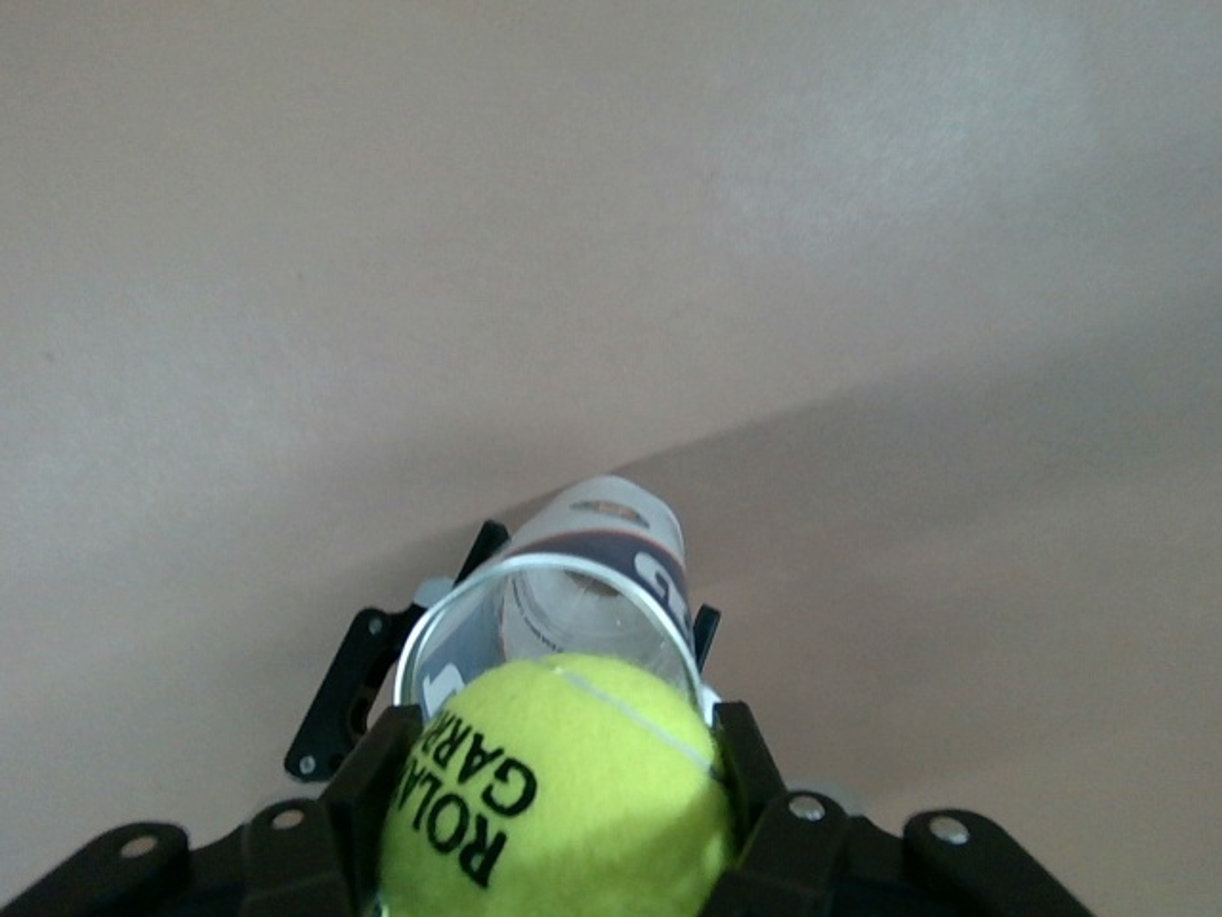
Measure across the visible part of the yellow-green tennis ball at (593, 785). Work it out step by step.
Actual span ≈ 5.3 cm
Edge pixels: (401, 785), (722, 785)
Span in the image = 722 - 401 = 321 px
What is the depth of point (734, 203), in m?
0.350
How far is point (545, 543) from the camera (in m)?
0.203
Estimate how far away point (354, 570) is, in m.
0.395
